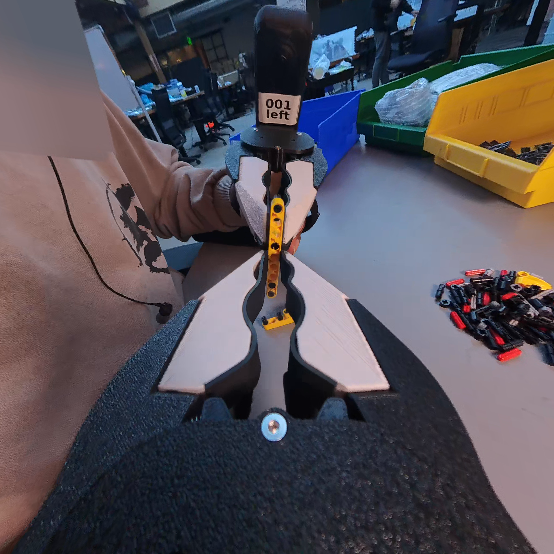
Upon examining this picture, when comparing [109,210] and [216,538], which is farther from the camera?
[109,210]

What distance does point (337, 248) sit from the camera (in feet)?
1.016

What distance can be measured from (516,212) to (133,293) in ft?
1.455

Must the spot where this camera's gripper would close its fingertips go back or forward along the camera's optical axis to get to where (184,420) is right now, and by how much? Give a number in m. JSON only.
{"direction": "back", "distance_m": 0.096}

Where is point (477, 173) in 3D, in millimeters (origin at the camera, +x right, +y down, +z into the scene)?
(265, -137, 307)

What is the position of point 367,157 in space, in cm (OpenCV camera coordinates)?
(19.8, -26.1, 51.1)

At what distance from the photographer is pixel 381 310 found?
0.742 ft

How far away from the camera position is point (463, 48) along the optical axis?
9.343ft

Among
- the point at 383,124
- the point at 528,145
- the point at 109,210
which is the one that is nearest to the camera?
the point at 109,210

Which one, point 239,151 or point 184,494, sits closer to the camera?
point 184,494

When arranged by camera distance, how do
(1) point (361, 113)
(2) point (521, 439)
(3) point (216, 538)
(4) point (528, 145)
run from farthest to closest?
(1) point (361, 113) → (4) point (528, 145) → (2) point (521, 439) → (3) point (216, 538)

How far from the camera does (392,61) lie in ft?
9.539

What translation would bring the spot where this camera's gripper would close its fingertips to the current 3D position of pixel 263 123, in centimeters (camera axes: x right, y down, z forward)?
(-1.4, -14.2, 8.4)

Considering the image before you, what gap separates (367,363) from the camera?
2.76 inches

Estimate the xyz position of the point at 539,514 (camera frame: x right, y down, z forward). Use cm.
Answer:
(13.3, 12.1, 11.8)

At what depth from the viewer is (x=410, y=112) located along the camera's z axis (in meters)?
0.422

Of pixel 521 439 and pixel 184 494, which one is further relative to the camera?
pixel 521 439

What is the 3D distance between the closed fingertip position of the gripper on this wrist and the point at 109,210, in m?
0.196

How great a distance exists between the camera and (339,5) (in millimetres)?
4686

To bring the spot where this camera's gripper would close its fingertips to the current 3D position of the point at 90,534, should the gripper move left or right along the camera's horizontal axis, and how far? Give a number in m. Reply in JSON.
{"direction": "left", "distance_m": 0.030}

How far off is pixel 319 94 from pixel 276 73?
2.704 metres

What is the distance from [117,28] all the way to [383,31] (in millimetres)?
5501

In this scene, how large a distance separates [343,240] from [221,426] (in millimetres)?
300

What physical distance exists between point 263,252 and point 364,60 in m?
6.938

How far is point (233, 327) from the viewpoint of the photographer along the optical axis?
0.082 metres

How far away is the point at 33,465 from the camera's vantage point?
0.140m

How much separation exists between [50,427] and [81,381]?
0.029 meters
